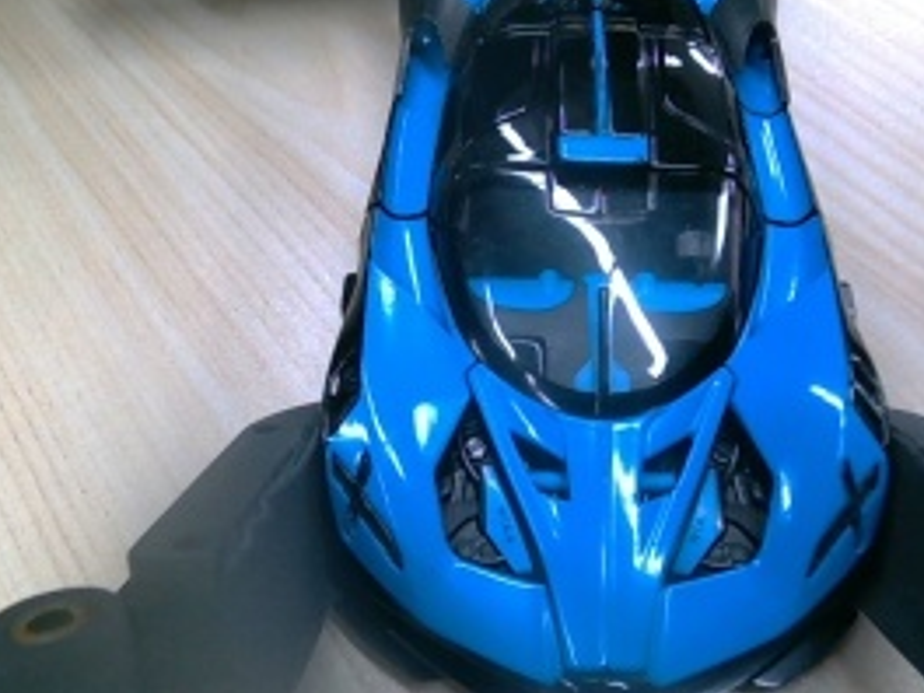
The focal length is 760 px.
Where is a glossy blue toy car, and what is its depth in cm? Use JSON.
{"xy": [603, 407], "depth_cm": 7.7}
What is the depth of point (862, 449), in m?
0.077
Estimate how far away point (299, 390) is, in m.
0.120
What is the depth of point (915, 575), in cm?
7.7
